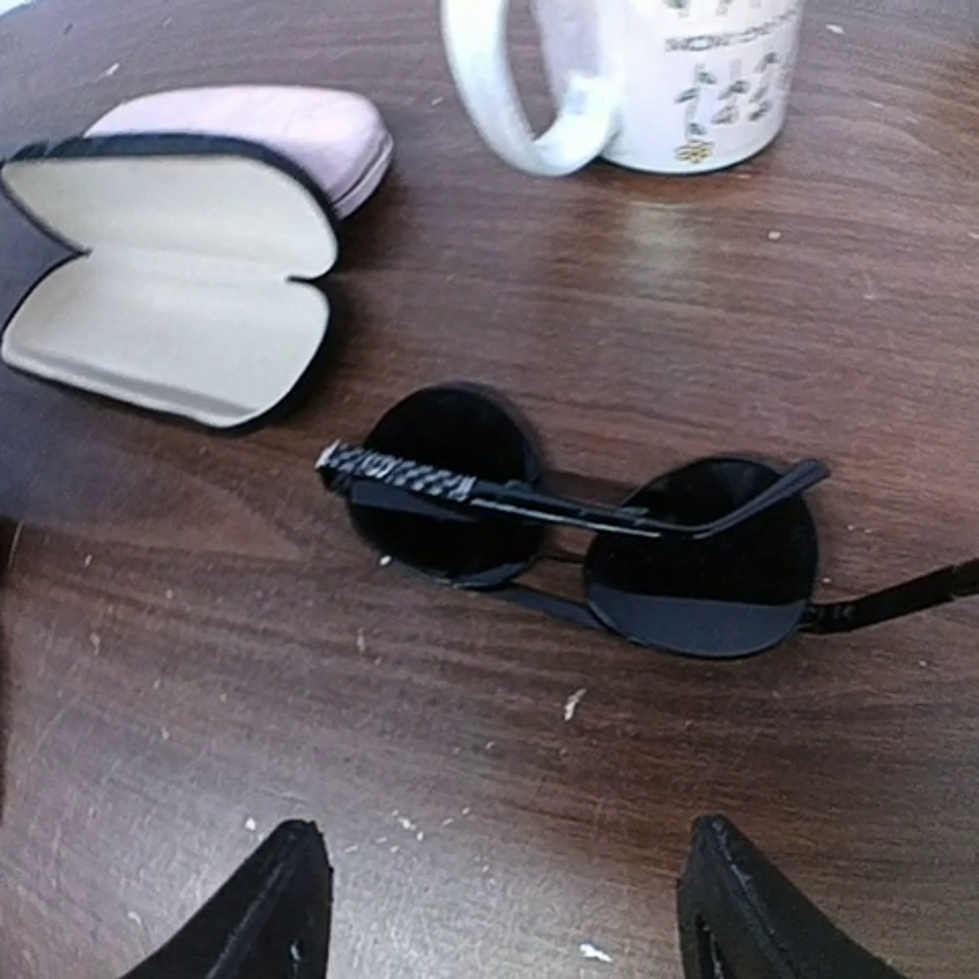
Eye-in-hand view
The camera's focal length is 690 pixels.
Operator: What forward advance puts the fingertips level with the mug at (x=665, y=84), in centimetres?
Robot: about 14.9 cm
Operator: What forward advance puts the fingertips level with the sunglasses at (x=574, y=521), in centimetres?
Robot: about 9.0 cm
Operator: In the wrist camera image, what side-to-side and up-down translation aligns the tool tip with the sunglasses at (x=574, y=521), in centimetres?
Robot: right: 1.9 cm; up: 1.0 cm
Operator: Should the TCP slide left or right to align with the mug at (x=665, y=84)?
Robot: right
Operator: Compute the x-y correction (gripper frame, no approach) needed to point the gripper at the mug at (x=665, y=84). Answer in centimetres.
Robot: right: 5.0 cm; up: 12.5 cm
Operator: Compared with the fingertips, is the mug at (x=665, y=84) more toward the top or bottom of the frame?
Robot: top
